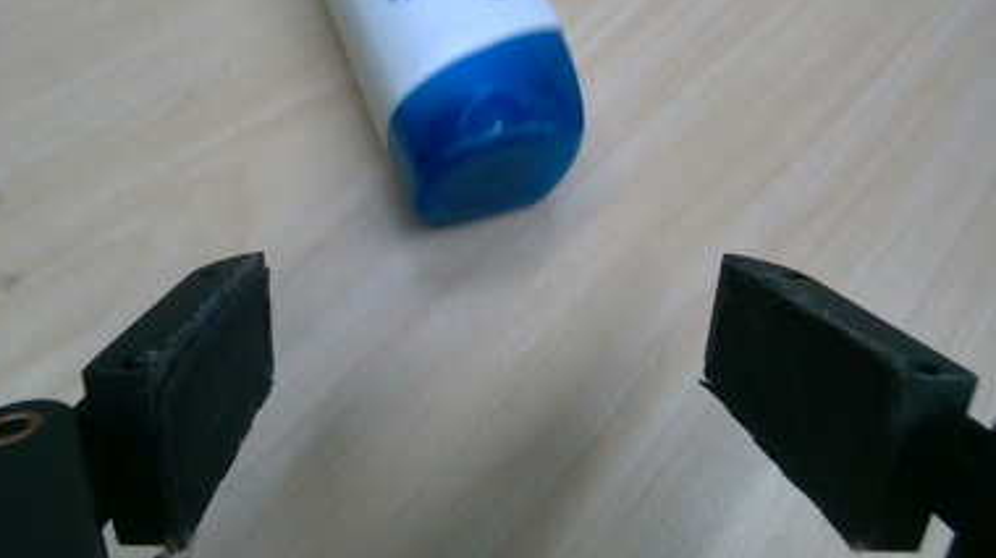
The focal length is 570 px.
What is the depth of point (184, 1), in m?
0.185
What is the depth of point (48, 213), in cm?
14.5
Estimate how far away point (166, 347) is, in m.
0.065
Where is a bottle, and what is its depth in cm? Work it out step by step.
Location: (441, 11)
Edge pixels: (363, 89), (553, 15)
Span in the image = sqrt((553 - 363)^2 + (89 - 15)^2) = 204 px
True span: about 5.1 cm
Depth = focal length * true span / span in the image = 570 * 5.1 / 204 = 14.2 cm
